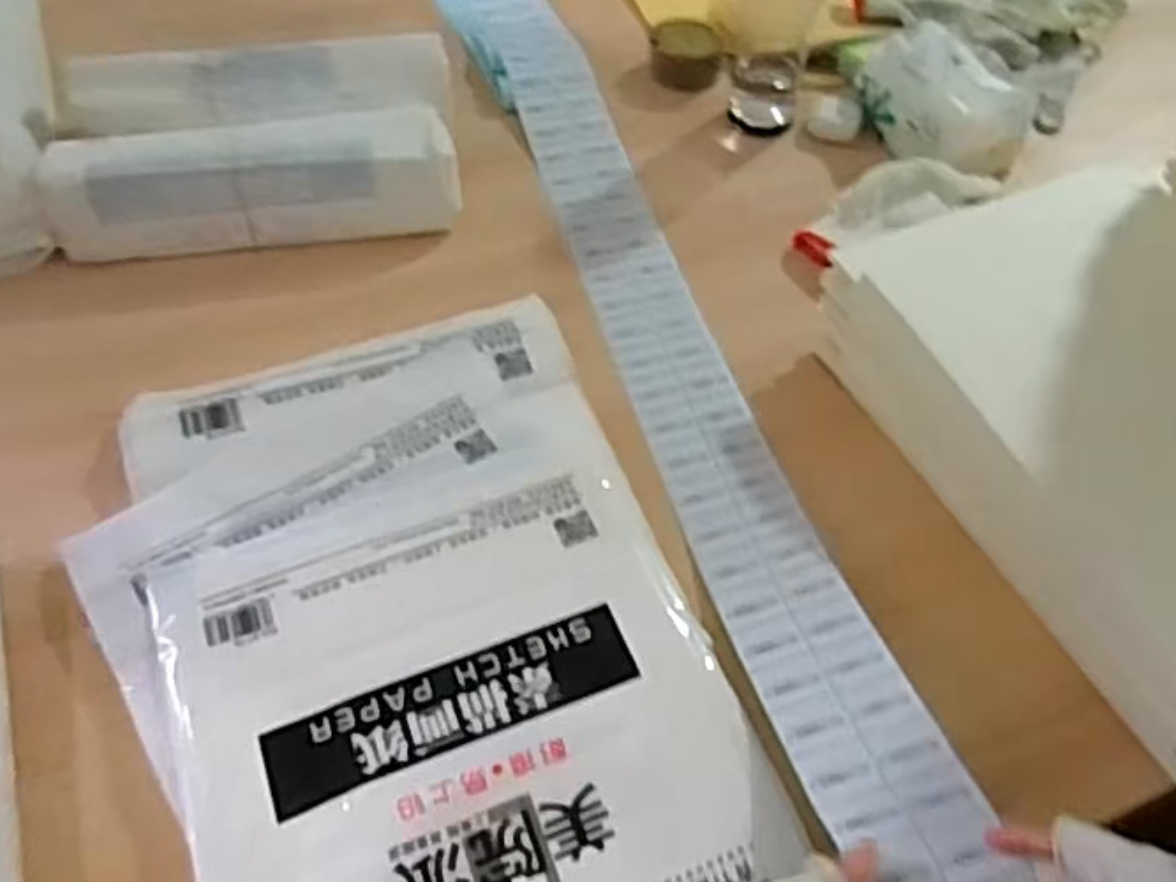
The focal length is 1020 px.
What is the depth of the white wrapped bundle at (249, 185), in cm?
79.6
